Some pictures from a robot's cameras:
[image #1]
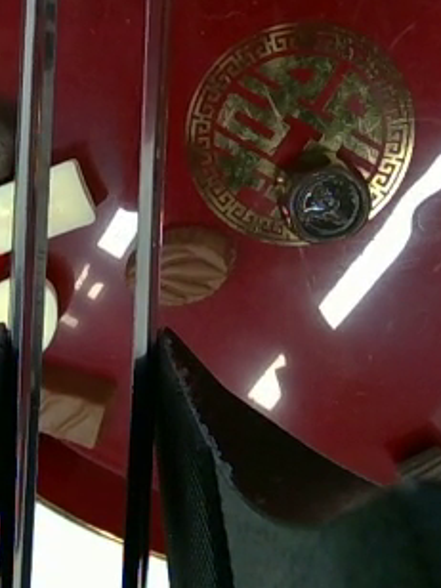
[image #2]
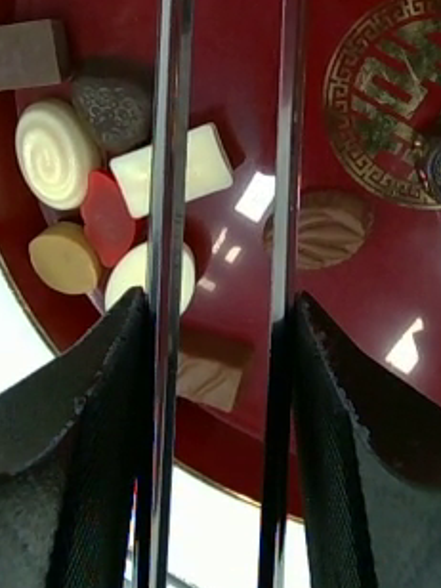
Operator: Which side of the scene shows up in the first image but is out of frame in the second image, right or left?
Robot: right
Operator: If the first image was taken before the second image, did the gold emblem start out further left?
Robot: yes
